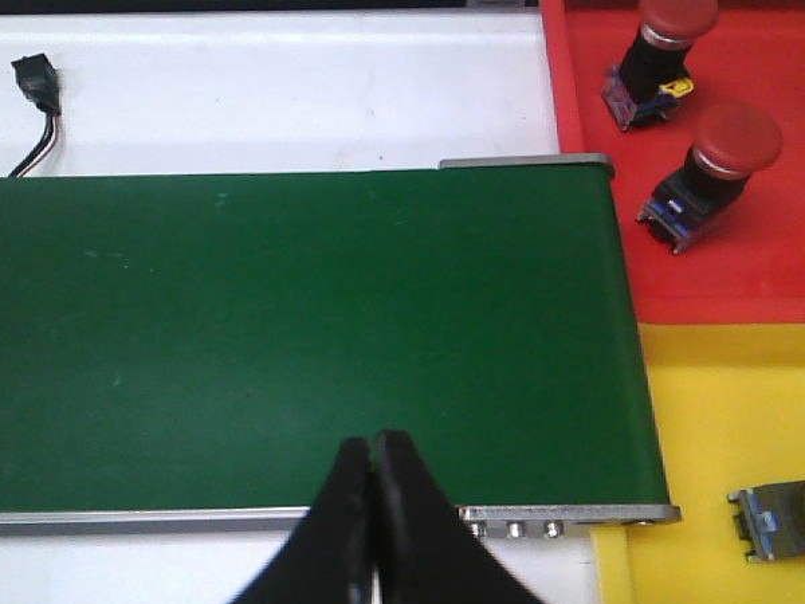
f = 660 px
1. Would a gripper nudging the yellow tray at (678, 583) straight to the image's vertical midline push it left or right?
Left.
2. If the left half of the photo were blacked out, could you still see the part of the red tray at (741, 274)?
Yes.
3. In a left-to-right scan of the image, is the yellow tray at (678, 583) met after or before the midpoint?
After.
4. Would nudging the camera leftward bring the red tray at (741, 274) closer to the middle of the view?
No.
